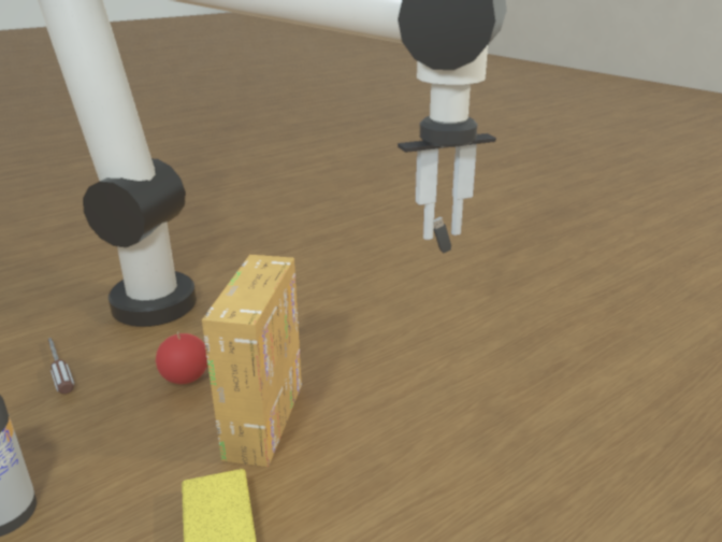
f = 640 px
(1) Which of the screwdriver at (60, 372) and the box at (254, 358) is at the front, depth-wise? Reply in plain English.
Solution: That's the box.
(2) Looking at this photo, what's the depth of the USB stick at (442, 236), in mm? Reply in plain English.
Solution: The USB stick at (442, 236) sits about 855 mm away.
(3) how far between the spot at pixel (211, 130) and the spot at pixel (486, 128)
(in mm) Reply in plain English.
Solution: My estimate is 880 mm.
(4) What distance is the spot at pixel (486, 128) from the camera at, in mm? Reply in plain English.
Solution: That's 2050 mm.
